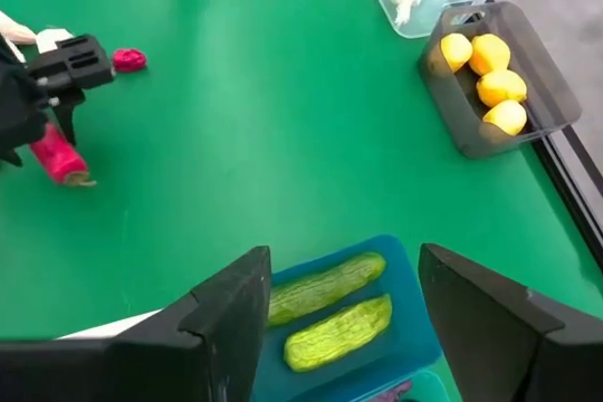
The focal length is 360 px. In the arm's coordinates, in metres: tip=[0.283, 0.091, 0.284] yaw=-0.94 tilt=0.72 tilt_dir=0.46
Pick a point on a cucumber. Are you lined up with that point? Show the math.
Cucumber: pixel (305, 295)
Where the gripper would land if lowered straight down: (278, 309)
Gap right in the picture ≈ 0.026 m
Gap up in the picture ≈ 0.014 m
Picture right, in the arm's axes = (cos(yaw), sin(yaw)) = (cos(-0.94), sin(-0.94)) = (0.590, -0.808)
Picture up, in the arm's axes = (-sin(yaw), cos(yaw)) = (0.808, 0.590)
Move = gap right * picture right + gap up * picture up = 0.026 * (0.590, -0.808) + 0.014 * (0.808, 0.590) = (0.027, -0.013) m
New position = tip + move = (0.283, 0.091) + (0.027, -0.013) = (0.310, 0.078) m
Distance to move = sqrt(0.027^2 + (-0.013)^2) = 0.030 m
Lined up (within 0.02 m)? 0.030 >= 0.02, so no
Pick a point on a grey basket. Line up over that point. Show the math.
Grey basket: pixel (481, 140)
Where the gripper would land if lowered straight down: (278, 309)
Gap right in the picture ≈ 0.257 m
Gap up in the picture ≈ 0.214 m
Picture right, in the arm's axes = (cos(yaw), sin(yaw)) = (cos(-0.94), sin(-0.94)) = (0.590, -0.808)
Picture up, in the arm's axes = (-sin(yaw), cos(yaw)) = (0.808, 0.590)
Move = gap right * picture right + gap up * picture up = 0.257 * (0.590, -0.808) + 0.214 * (0.808, 0.590) = (0.325, -0.081) m
New position = tip + move = (0.283, 0.091) + (0.325, -0.081) = (0.608, 0.010) m
Distance to move = sqrt(0.325^2 + (-0.081)^2) = 0.335 m
Lined up already (within 0.02 m)? 0.335 >= 0.02, so no
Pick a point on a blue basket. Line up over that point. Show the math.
Blue basket: pixel (382, 364)
Where the gripper would land if lowered straight down: (278, 309)
Gap right in the picture ≈ 0.112 m
Gap up in the picture ≈ -0.052 m
Picture right, in the arm's axes = (cos(yaw), sin(yaw)) = (cos(-0.94), sin(-0.94)) = (0.590, -0.808)
Picture up, in the arm's axes = (-sin(yaw), cos(yaw)) = (0.808, 0.590)
Move = gap right * picture right + gap up * picture up = 0.112 * (0.590, -0.808) + (-0.052) * (0.808, 0.590) = (0.024, -0.121) m
New position = tip + move = (0.283, 0.091) + (0.024, -0.121) = (0.307, -0.030) m
Distance to move = sqrt(0.024^2 + (-0.121)^2) = 0.123 m
Lined up already (within 0.02 m)? 0.123 >= 0.02, so no
